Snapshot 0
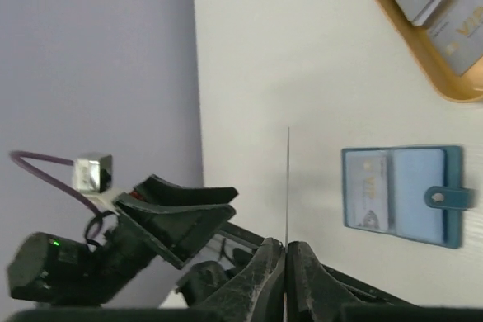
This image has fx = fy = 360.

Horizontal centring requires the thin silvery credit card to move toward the left.
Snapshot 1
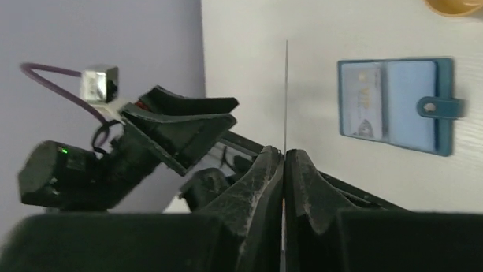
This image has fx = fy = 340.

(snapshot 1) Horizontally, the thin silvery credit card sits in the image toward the right.
